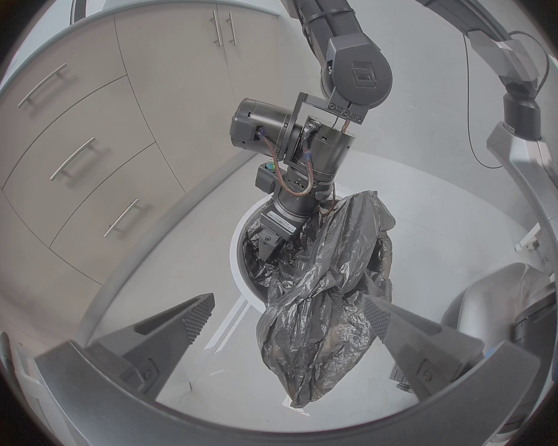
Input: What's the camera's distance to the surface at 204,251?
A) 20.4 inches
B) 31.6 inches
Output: A)
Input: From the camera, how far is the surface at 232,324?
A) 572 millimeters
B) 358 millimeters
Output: B)
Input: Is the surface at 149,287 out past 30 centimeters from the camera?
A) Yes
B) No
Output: A)
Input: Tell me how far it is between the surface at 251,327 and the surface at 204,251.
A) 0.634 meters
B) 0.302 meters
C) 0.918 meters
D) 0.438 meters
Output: B)
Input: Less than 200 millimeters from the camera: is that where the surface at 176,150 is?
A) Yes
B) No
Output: B)
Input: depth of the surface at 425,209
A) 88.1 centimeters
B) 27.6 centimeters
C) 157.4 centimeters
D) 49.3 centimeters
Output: D)
